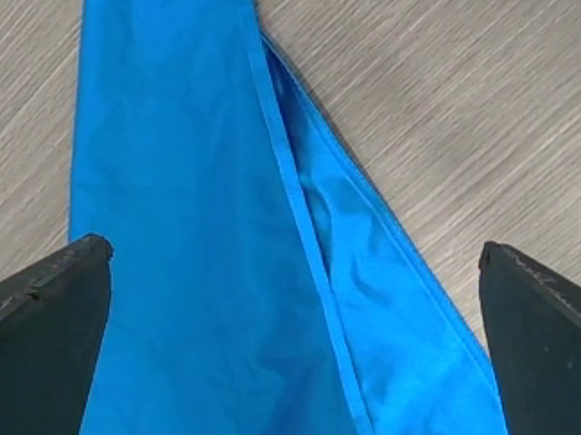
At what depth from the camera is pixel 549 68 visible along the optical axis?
34.3 cm

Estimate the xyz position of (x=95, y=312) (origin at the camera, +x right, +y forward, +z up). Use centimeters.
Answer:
(-3.9, 14.3, -1.9)

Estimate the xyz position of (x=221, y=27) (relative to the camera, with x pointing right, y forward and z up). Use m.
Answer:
(-0.038, 0.381, 0.105)

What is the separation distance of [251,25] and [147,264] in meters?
0.152

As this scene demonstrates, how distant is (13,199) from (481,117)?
0.287 metres

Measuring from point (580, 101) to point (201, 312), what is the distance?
237mm

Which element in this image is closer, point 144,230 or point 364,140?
point 364,140

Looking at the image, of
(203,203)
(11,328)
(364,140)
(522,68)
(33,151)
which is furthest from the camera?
(33,151)

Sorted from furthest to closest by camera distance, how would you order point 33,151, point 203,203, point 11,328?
point 33,151 > point 203,203 > point 11,328

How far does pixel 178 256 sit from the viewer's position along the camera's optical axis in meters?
0.413

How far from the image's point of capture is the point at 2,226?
0.447 metres

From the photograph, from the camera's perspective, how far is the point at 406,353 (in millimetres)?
386

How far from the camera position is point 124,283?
0.425 metres

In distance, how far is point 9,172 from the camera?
43.8 cm

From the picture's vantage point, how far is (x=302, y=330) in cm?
39.7

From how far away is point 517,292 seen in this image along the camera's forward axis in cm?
12.4

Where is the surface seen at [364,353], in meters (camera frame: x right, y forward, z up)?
(0.041, 0.392, -0.075)

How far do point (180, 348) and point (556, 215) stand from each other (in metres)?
0.225

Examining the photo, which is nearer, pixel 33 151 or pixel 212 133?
pixel 212 133

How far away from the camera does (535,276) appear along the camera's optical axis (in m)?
0.119

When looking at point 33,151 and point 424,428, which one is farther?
point 33,151

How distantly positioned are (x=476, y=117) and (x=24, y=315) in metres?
0.293

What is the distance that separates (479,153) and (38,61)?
0.866ft
